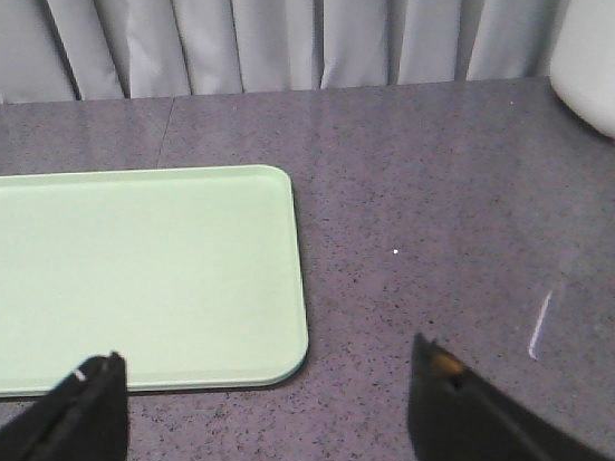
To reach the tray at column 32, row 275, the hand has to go left.
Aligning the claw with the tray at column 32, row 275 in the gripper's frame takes 19 centimeters to the left and 12 centimeters down.
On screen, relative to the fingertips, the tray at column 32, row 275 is higher.
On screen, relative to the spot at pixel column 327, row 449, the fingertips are higher.
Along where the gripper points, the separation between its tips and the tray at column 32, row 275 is 32 centimeters.
